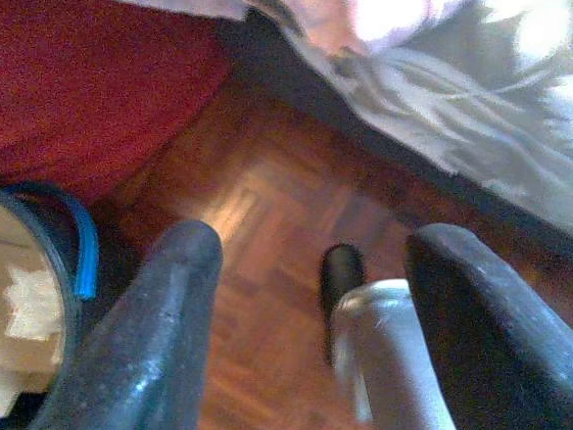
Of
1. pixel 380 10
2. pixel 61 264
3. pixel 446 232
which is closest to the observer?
pixel 446 232

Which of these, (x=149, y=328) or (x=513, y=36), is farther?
(x=513, y=36)

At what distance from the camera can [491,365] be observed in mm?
65

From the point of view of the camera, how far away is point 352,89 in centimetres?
41.5

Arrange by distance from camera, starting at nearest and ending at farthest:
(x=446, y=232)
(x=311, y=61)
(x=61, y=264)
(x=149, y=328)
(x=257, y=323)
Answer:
1. (x=149, y=328)
2. (x=446, y=232)
3. (x=61, y=264)
4. (x=311, y=61)
5. (x=257, y=323)

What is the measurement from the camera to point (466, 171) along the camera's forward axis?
17.44 inches

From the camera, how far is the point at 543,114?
1.012 ft

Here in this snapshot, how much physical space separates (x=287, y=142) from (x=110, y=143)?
26.6 centimetres

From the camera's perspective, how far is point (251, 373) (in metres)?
0.642

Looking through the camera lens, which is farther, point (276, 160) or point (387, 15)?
point (276, 160)

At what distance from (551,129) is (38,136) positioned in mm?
466

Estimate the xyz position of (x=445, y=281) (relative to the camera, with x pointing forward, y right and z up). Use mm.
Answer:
(82, 32, -13)

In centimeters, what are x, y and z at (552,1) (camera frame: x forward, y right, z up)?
(25.7, 16.4, 13.2)

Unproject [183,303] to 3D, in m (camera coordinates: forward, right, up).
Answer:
(0.066, -0.017, -0.014)

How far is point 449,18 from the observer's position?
28.5 cm

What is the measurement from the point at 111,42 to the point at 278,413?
1.816 feet

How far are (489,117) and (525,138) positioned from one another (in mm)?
34

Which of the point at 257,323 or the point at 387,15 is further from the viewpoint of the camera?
the point at 257,323

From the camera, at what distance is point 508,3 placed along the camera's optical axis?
0.263 m

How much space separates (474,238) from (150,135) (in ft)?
1.765

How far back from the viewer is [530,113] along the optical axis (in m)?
0.314

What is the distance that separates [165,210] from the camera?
659 millimetres

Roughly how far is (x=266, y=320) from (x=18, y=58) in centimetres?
46.4
